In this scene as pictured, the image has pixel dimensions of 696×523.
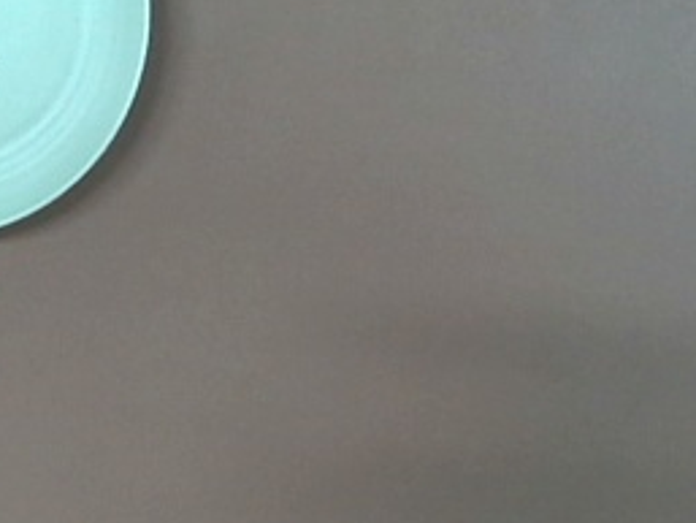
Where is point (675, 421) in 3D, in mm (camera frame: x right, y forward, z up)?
(181, 609, -90)

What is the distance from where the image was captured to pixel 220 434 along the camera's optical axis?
0.57 metres

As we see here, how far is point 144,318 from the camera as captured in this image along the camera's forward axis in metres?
0.55

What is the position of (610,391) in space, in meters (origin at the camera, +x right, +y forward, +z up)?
(0.143, 0.600, -0.073)

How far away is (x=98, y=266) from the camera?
546 millimetres

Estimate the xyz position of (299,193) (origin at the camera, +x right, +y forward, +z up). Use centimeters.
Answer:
(-2.7, 55.5, 3.5)

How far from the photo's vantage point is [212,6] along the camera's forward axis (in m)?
0.53

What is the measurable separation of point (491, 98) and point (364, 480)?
21.8cm

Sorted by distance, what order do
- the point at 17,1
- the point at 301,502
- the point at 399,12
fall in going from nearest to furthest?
the point at 17,1
the point at 399,12
the point at 301,502

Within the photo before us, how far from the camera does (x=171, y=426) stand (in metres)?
0.57

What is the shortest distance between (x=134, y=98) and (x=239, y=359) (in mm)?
149

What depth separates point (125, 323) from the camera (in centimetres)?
55.3

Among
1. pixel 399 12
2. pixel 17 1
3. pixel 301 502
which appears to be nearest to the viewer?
pixel 17 1

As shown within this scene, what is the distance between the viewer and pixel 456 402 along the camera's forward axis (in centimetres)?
58.9

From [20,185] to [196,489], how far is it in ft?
0.64

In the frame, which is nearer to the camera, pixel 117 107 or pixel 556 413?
pixel 117 107

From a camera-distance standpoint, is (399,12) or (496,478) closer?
(399,12)

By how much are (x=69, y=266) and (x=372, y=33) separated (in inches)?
7.78

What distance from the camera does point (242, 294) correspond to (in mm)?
560

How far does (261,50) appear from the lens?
538mm

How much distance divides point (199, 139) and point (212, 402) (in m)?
0.14

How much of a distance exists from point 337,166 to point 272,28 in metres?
0.08

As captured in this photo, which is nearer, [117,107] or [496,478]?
[117,107]
